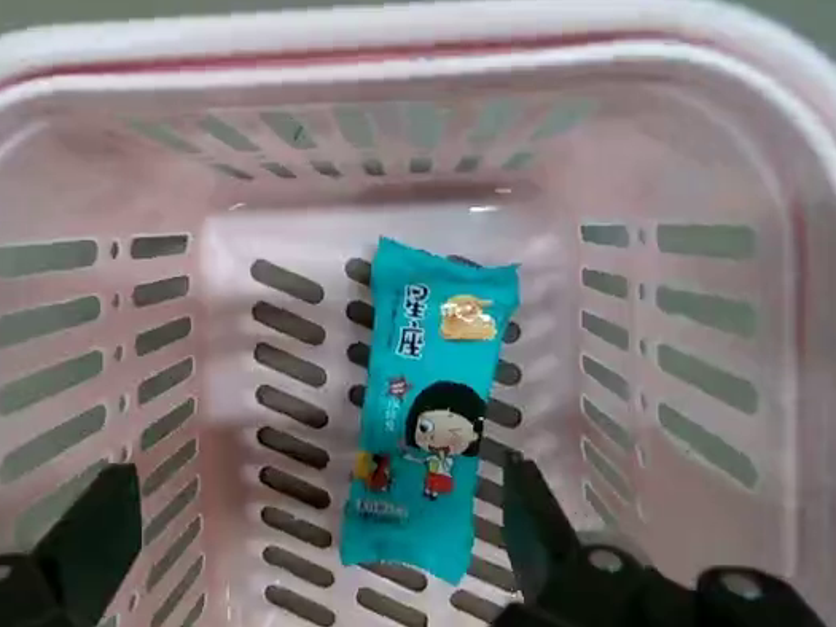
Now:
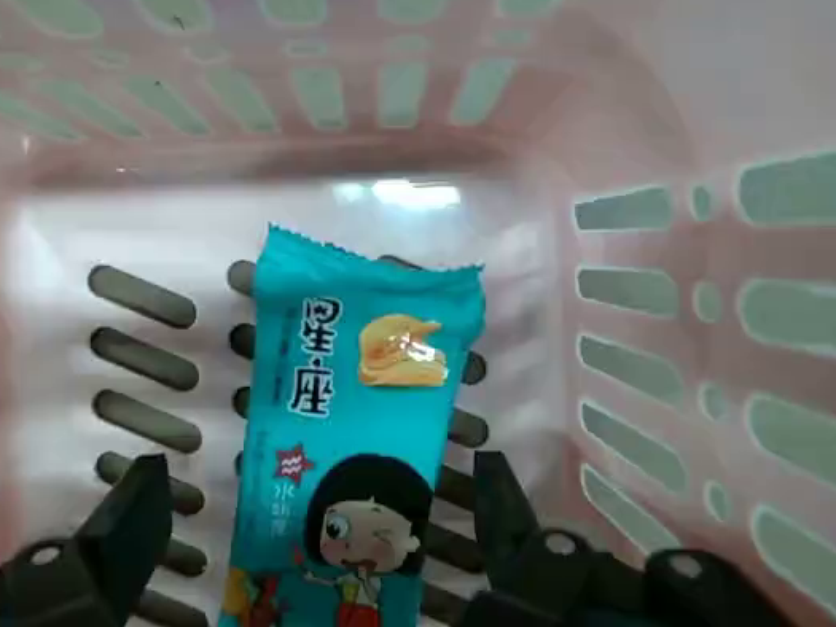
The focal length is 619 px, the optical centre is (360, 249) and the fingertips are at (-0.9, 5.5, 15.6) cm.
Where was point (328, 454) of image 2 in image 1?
[420, 382]
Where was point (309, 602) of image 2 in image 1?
[408, 472]
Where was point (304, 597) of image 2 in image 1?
[405, 469]
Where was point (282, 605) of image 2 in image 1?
[391, 474]
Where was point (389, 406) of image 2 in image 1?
[459, 352]
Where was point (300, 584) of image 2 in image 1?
[402, 461]
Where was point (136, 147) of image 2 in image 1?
[284, 184]
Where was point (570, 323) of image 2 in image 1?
[576, 302]
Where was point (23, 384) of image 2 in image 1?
[212, 338]
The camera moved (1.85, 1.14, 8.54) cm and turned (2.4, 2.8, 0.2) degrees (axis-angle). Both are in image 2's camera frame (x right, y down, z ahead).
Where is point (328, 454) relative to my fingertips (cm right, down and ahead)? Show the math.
Same point in image 1: (420, 382)
Lens distortion: small
Without the rotation = (420, 382) rotated by (-2.4, -2.8, -0.2) degrees = (391, 409)
Shift in x = 391 − 328 = 63 px
Pixels from centre = 391 − 360 = 31 px
Depth = (focal length × move right − pixels from centre × move ahead) ÷ shift = (619 × 1.85 − 31 × 8.54) ÷ 63 = (1145.15 − 264.74) ÷ 63 = 880.41 ÷ 63 = 14.0 cm
Right of the camera = (x − centre x) × depth ÷ focal length = (328 − 360) × 14.0 ÷ 619 = -0.7 cm
Down from the camera = (y − centre y) × depth ÷ focal length = (454 − 249) × 14.0 ÷ 619 = 4.6 cm
From the fingertips = (right, down, depth) − fingertips = (-0.7, 4.6, 14.0) − (-0.9, 5.5, 15.6) = (0.2, -0.9, -1.6) cm
Between the fingers? yes
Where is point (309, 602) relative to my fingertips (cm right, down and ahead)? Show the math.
Same point in image 1: (408, 472)
Lens distortion: small
Without the rotation = (408, 472) rotated by (-2.4, -2.8, -0.2) degrees = (379, 501)
Shift in y = 501 − 602 = -101 px
Pixels from centre = 501 − 249 = 252 px
Depth = (focal length × move down − pixels from centre × move ahead) ÷ shift = (619 × 1.14 − 252 × 8.54) ÷ (-101) = (705.66 − 2152.08) ÷ (-101) = -1446.42 ÷ (-101) = 14.3 cm
Right of the camera = (x − centre x) × depth ÷ focal length = (309 − 360) × 14.3 ÷ 619 = -1.2 cm
Down from the camera = (y − centre y) × depth ÷ focal length = (602 − 249) × 14.3 ÷ 619 = 8.2 cm
From the fingertips = (right, down, depth) − fingertips = (-1.2, 8.2, 14.3) − (-0.9, 5.5, 15.6) = (-0.3, 2.7, -1.3) cm
Between the fingers? no
